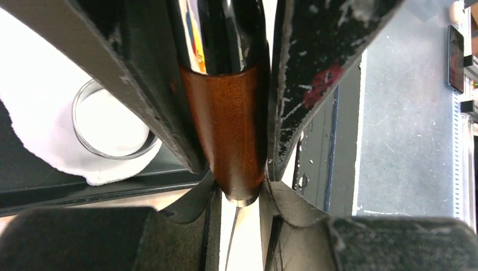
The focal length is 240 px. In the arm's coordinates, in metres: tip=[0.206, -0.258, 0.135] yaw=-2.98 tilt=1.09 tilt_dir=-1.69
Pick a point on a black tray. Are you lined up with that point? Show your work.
Black tray: at (35, 186)
Where the gripper would land if lowered vertically: (189, 169)
Offset right in the image ≈ -0.126 m
Offset up in the image ≈ -0.015 m
Image right, in the arm's axes = (cos(yaw), sin(yaw)) = (cos(-2.98), sin(-2.98)) = (-0.987, -0.161)
Image up, in the arm's axes = (-sin(yaw), cos(yaw)) = (0.161, -0.987)
Move = offset right * image right + offset up * image up = -0.126 * (-0.987, -0.161) + (-0.015) * (0.161, -0.987) = (0.122, 0.035) m
Goal = tip + move = (0.206, -0.258) + (0.122, 0.035) = (0.328, -0.223) m
Distance to move = sqrt(0.122^2 + 0.035^2) = 0.127 m
Lined up (within 0.02 m)? 0.127 >= 0.02, so no
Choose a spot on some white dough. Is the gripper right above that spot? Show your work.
White dough: at (113, 130)
Where the gripper would land if lowered vertically: (189, 169)
Offset right in the image ≈ -0.073 m
Offset up in the image ≈ 0.034 m
Image right, in the arm's axes = (cos(yaw), sin(yaw)) = (cos(-2.98), sin(-2.98)) = (-0.987, -0.161)
Image up, in the arm's axes = (-sin(yaw), cos(yaw)) = (0.161, -0.987)
Move = offset right * image right + offset up * image up = -0.073 * (-0.987, -0.161) + 0.034 * (0.161, -0.987) = (0.078, -0.022) m
Goal = tip + move = (0.206, -0.258) + (0.078, -0.022) = (0.284, -0.280) m
Distance to move = sqrt(0.078^2 + (-0.022)^2) = 0.081 m
Lined up (within 0.02 m)? 0.081 >= 0.02, so no
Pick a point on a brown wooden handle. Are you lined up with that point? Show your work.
Brown wooden handle: at (226, 97)
Where the gripper would land if lowered vertically: (189, 169)
Offset right in the image ≈ -0.047 m (as if seen from straight overhead; perspective puts the point's pixel right of the landing spot)
Offset up in the image ≈ 0.014 m
Image right, in the arm's axes = (cos(yaw), sin(yaw)) = (cos(-2.98), sin(-2.98)) = (-0.987, -0.161)
Image up, in the arm's axes = (-sin(yaw), cos(yaw)) = (0.161, -0.987)
Move = offset right * image right + offset up * image up = -0.047 * (-0.987, -0.161) + 0.014 * (0.161, -0.987) = (0.049, -0.006) m
Goal = tip + move = (0.206, -0.258) + (0.049, -0.006) = (0.255, -0.264) m
Distance to move = sqrt(0.049^2 + (-0.006)^2) = 0.049 m
Lined up (within 0.02 m)? 0.049 >= 0.02, so no
